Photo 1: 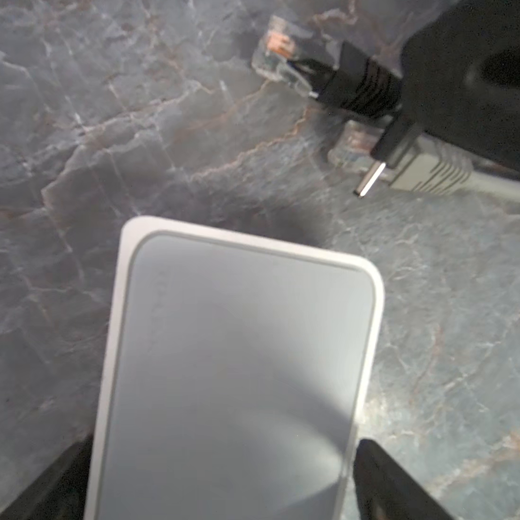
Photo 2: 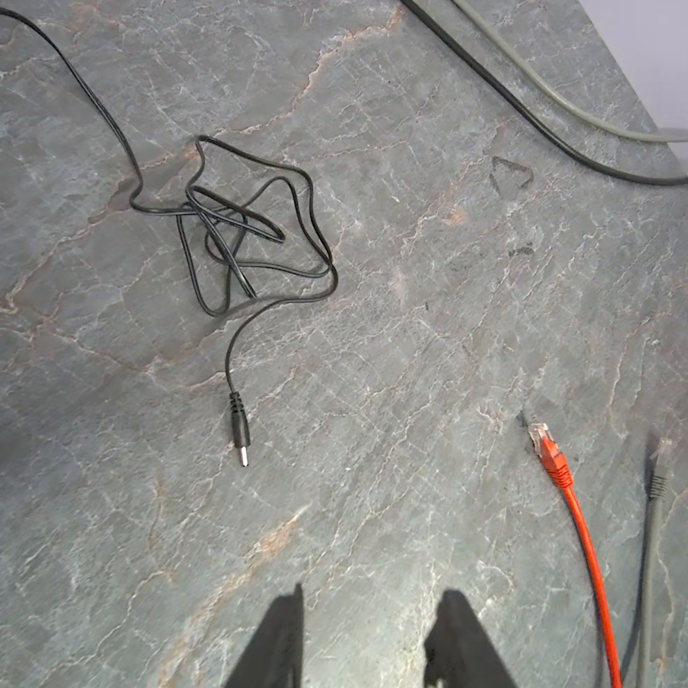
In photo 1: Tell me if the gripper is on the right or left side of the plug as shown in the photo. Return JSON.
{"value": "left"}
